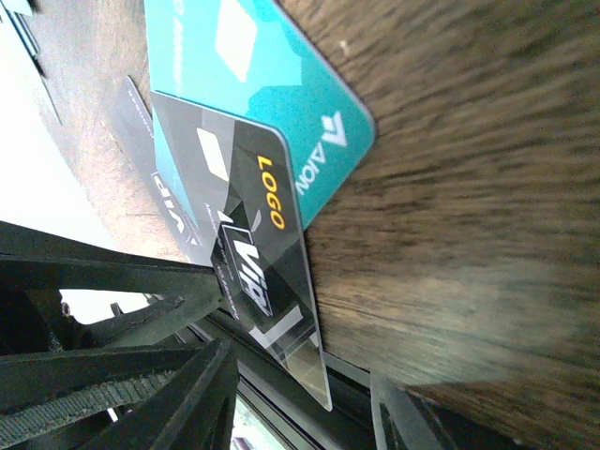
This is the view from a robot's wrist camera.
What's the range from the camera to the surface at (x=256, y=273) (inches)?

Approx. 3.8 inches

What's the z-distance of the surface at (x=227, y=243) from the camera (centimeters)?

Approx. 10.4 centimeters

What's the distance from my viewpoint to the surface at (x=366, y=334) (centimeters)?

Approx. 6.9 centimeters

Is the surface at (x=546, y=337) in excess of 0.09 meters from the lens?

No

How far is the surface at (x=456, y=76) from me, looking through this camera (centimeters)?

Approx. 3.2 centimeters

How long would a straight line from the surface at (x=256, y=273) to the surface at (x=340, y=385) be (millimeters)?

Approx. 68 millimeters

